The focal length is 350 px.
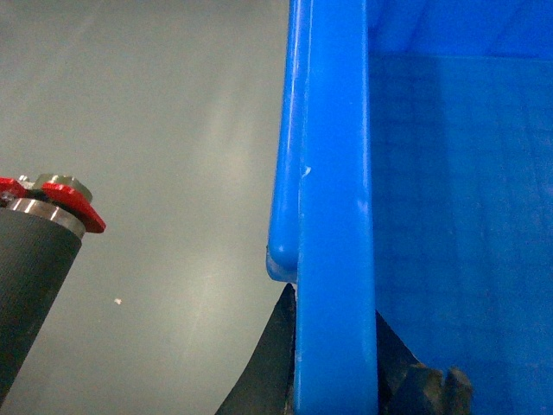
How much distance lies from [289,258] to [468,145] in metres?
0.22

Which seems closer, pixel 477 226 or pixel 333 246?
pixel 333 246

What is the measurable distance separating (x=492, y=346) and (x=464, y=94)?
0.18 meters

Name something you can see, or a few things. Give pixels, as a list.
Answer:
- grey floor (173, 130)
- red cap (73, 199)

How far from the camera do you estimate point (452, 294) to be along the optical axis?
0.713 ft

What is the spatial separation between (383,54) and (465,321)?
8.20 inches

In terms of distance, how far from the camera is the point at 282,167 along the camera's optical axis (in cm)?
8.1

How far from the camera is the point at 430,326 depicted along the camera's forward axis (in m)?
0.22

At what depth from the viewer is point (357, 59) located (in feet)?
0.26

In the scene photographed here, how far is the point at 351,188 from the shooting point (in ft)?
0.22

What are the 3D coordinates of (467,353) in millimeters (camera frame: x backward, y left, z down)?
(-215, -115, 86)

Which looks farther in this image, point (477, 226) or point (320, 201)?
point (477, 226)

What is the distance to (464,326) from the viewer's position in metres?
0.21

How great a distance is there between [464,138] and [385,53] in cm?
9.4

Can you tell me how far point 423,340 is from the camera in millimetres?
219

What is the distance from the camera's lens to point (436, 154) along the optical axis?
0.25 meters

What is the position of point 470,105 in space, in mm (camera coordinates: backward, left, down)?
(-255, -137, -80)
